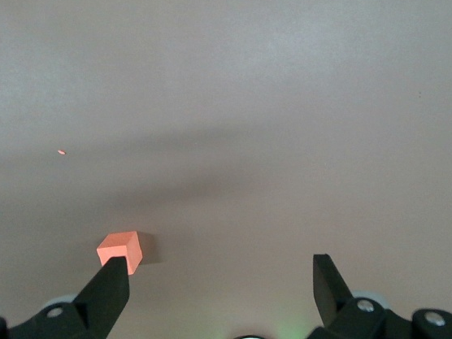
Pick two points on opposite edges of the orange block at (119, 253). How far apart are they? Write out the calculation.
True span ≈ 8.2 cm
Edges: (99, 256), (142, 251)
Span in the image = √((142 - 99)² + (256 - 251)²) = 43 px
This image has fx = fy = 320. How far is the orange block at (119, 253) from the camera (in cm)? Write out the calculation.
Distance = focal length · true span / span in the image = 320 · 8.2 / 43 = 61.0 cm
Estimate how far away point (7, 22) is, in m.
0.57
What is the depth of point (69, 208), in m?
0.65
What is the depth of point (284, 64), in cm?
57.8
